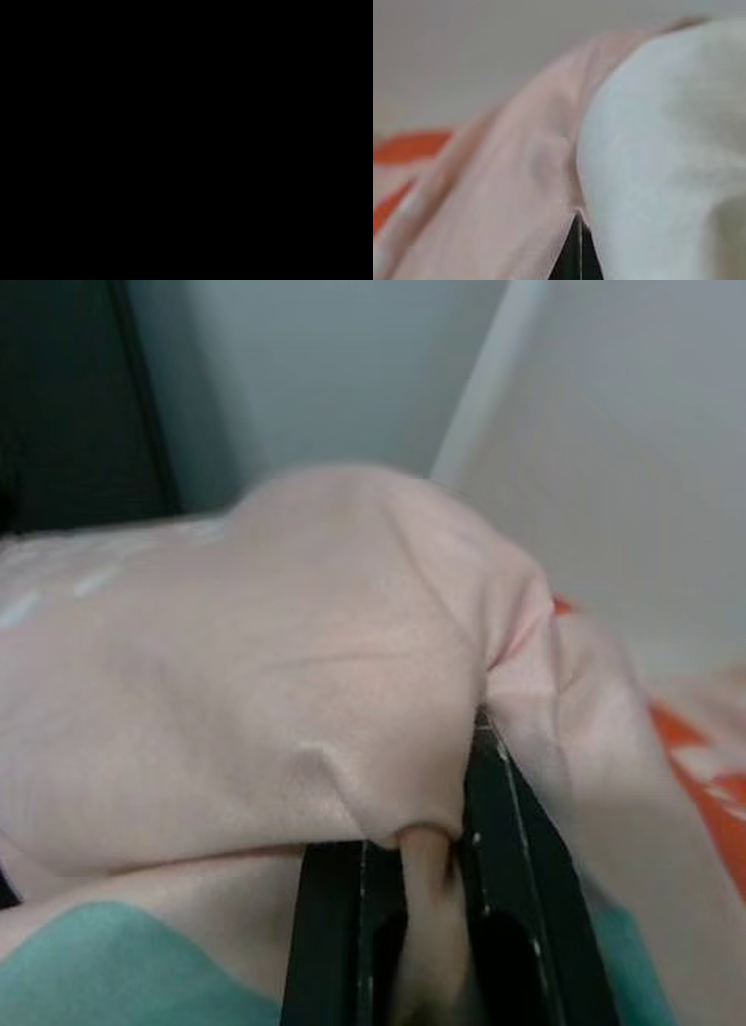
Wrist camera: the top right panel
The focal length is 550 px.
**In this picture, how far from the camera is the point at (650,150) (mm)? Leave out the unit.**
86

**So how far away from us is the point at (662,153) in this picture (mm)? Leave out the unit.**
85

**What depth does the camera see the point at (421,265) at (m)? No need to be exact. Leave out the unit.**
0.16

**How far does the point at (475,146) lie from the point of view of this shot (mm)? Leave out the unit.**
203

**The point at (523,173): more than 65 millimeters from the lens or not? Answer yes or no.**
yes

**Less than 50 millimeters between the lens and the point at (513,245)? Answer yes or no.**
no

